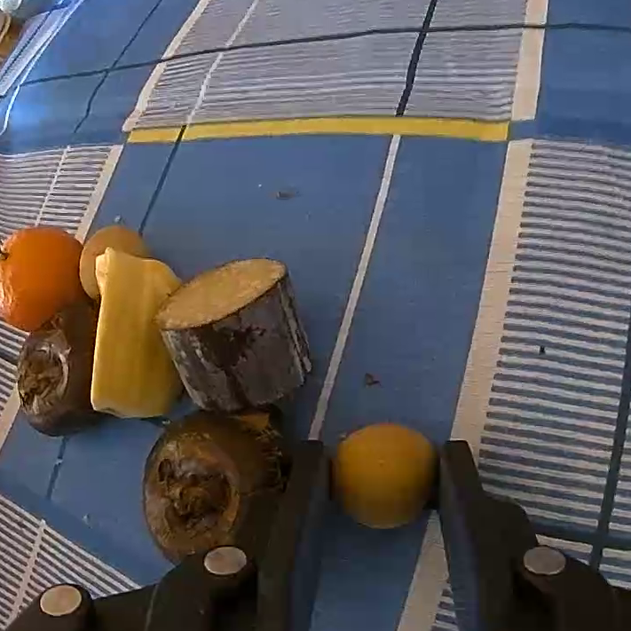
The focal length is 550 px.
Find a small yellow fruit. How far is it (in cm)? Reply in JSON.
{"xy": [386, 466], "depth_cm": 11.3}
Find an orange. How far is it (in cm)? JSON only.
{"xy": [36, 265], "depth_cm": 16.4}
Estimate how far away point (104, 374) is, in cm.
13.4
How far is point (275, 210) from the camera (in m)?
0.173
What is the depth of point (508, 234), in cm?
14.4
